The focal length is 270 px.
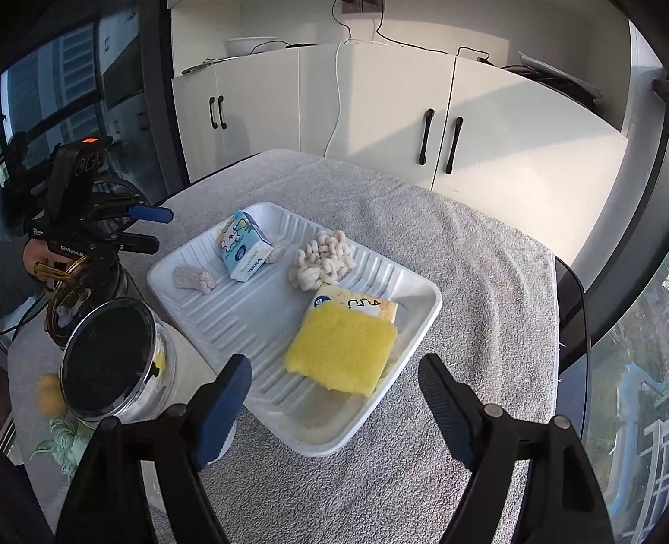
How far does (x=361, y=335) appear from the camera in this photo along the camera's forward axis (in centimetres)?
17.8

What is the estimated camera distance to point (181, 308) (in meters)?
0.25

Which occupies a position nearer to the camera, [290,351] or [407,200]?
[290,351]

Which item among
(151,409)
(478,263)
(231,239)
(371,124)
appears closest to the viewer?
(151,409)

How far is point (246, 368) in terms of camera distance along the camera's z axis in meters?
0.10

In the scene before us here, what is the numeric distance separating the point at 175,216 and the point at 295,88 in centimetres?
45.4

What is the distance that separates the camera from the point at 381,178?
1.624 ft

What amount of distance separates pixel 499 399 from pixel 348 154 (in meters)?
0.60

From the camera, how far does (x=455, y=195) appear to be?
0.52 meters

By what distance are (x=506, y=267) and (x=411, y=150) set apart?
0.34 metres

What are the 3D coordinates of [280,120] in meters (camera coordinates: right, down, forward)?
(-0.153, -0.436, 0.657)

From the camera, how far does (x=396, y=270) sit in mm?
267

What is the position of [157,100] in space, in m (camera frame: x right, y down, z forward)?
(-0.793, -0.794, 0.809)

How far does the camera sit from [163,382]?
0.10 metres

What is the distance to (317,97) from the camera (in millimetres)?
554

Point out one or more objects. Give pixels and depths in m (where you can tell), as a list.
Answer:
- yellow sponge (342, 351): 0.172 m
- white tray (247, 316): 0.250 m
- yellow tissue pack (367, 305)
- gold-rimmed glass vessel (74, 290)
- clear round container (113, 368)
- blue tissue pack (243, 251): 0.265 m

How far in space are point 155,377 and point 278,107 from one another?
29.47 inches

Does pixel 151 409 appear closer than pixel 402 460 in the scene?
Yes
